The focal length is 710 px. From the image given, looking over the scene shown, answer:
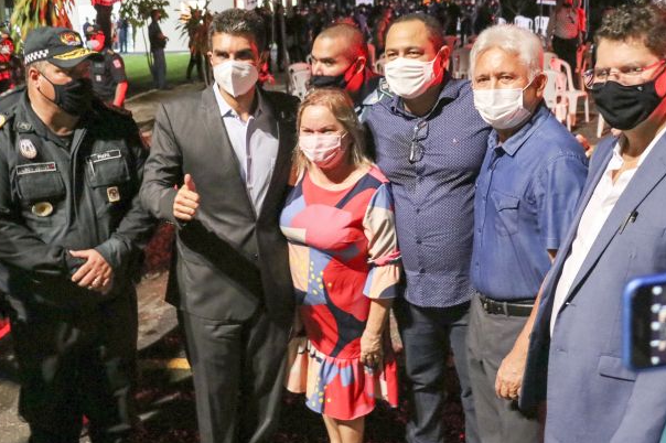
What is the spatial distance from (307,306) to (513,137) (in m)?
1.18

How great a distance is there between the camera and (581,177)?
240 centimetres

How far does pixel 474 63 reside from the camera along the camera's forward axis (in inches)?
106

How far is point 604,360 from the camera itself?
201cm

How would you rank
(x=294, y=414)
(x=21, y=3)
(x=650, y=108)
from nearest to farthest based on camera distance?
(x=650, y=108), (x=294, y=414), (x=21, y=3)

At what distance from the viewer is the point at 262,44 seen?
10.5 feet

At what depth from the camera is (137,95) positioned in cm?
1907

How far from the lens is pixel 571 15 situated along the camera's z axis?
41.7 feet

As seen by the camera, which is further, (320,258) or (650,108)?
(320,258)

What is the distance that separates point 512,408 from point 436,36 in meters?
1.56

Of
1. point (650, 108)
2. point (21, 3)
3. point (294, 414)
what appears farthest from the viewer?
point (21, 3)

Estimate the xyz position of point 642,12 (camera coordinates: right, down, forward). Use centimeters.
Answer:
(90, -61, 211)

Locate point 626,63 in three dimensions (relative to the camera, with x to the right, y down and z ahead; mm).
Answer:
(846, -455, 2086)

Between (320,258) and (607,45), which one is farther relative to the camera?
(320,258)

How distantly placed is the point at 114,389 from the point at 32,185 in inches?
39.5

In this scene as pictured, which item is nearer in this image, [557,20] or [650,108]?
[650,108]

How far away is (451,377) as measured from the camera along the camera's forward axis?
455cm

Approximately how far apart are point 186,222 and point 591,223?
4.96ft

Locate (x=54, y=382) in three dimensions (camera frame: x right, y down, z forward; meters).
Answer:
(-1.21, 0.70, 3.05)

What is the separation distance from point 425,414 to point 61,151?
201 cm

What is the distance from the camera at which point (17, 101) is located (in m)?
3.06

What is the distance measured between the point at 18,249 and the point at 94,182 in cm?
42

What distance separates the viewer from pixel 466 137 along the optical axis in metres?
2.90
